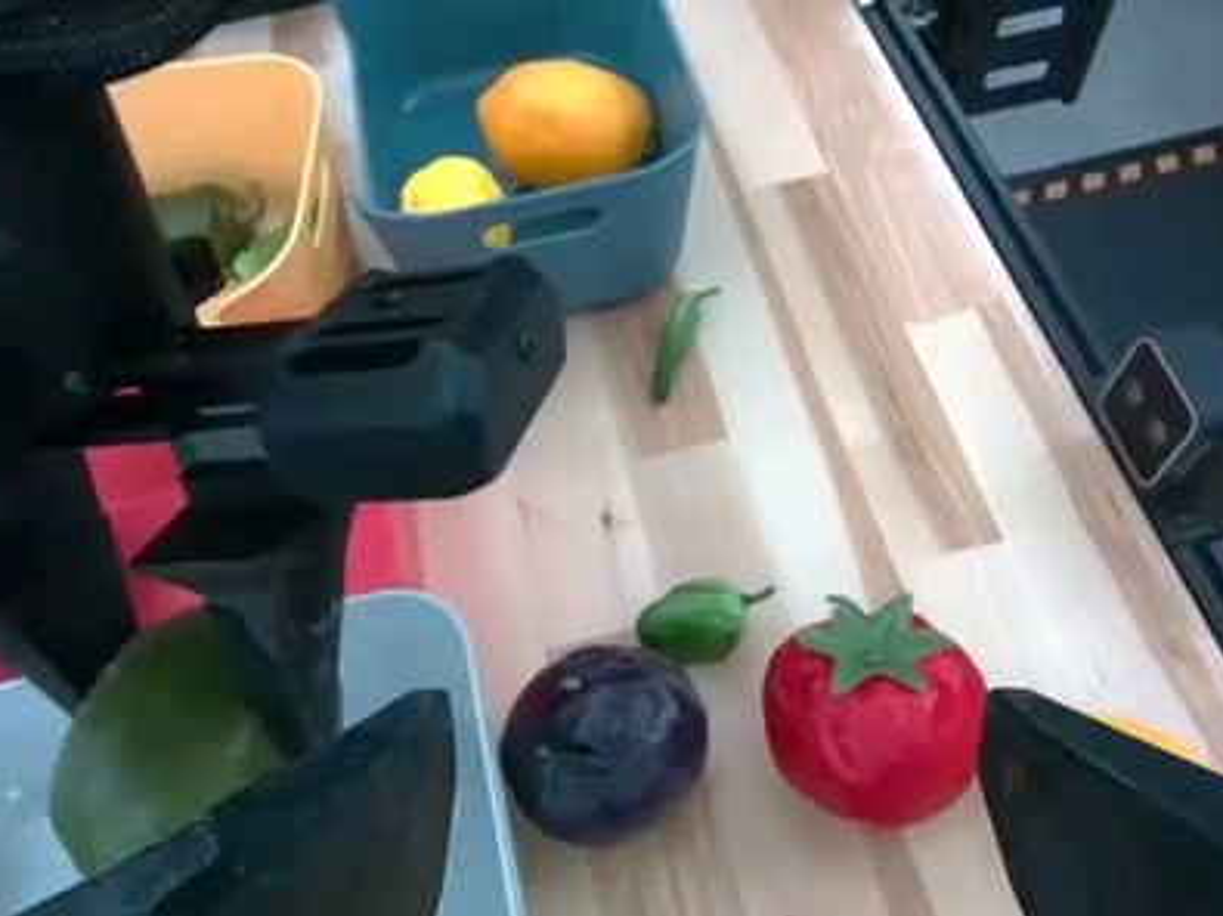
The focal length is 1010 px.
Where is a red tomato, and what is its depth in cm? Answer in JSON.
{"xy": [874, 691], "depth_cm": 28.7}
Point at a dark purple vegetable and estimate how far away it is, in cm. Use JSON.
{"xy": [605, 722], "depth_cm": 29.5}
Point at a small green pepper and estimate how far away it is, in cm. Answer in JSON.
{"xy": [695, 620], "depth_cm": 35.0}
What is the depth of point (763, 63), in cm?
52.2
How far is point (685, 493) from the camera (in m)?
0.40
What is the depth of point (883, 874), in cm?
32.2
